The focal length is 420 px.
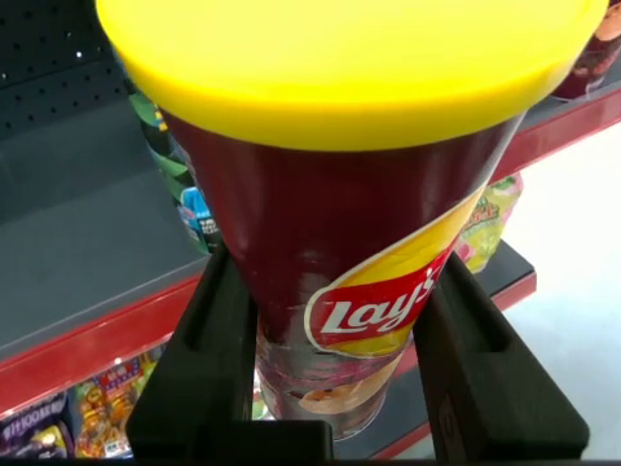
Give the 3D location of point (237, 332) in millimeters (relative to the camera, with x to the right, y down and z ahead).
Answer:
(-14, 19, 80)

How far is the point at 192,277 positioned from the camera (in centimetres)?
31.7

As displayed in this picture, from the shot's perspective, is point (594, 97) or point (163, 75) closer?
point (163, 75)

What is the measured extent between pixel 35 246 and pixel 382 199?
0.385m

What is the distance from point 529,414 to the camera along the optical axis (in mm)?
65

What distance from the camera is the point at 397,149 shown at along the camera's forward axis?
4.5 centimetres

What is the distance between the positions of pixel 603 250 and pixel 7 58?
5.799ft

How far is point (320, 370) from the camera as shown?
0.314 feet

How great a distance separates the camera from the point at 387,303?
7.5 cm

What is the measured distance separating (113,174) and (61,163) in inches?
2.59

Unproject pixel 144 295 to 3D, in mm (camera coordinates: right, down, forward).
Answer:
(-125, 47, 307)

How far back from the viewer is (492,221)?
2.433 ft

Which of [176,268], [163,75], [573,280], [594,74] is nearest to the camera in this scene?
[163,75]

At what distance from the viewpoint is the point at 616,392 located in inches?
48.65

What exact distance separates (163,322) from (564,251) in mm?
1577

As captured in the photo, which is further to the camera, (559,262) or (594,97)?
(559,262)

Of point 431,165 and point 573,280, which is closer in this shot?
point 431,165

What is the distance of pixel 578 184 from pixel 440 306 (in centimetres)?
195.6

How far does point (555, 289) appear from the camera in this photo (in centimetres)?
142.2

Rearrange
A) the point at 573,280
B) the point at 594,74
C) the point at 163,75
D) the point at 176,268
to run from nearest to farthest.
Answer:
the point at 163,75 < the point at 176,268 < the point at 594,74 < the point at 573,280

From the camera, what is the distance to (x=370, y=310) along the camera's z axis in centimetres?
7.5

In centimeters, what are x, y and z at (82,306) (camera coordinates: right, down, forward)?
(-17.1, 5.5, 30.3)

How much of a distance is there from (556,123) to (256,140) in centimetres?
47.6
